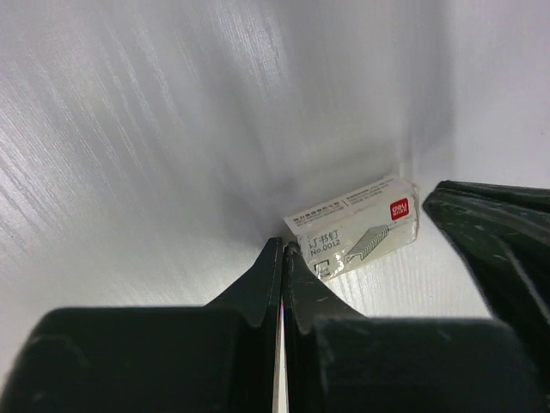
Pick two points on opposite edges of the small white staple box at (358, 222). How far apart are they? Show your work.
Physical size ≈ 3.1 cm
Edges: (347, 193), (373, 259)
Size in pixels = √((373 − 347)² + (259 − 193)²) = 71 px
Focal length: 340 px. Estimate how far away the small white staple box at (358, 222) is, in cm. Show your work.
Distance from the camera = focal length × physical size ÷ size in pixels = 340 × 3.1 ÷ 71 = 14.8 cm
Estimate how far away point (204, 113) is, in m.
0.11
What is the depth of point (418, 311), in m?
0.21
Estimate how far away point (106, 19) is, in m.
0.09
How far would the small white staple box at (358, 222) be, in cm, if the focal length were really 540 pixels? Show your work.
Distance from the camera = focal length × physical size ÷ size in pixels = 540 × 3.1 ÷ 71 = 23.6 cm
